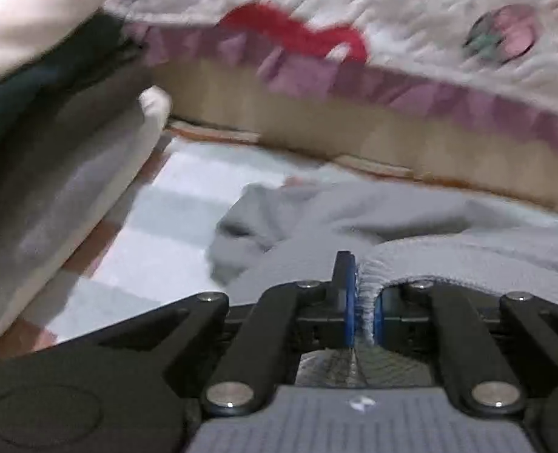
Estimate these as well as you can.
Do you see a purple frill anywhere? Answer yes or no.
Yes

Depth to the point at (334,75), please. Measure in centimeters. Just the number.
43.6

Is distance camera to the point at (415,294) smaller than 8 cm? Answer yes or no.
No

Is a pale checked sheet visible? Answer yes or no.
Yes

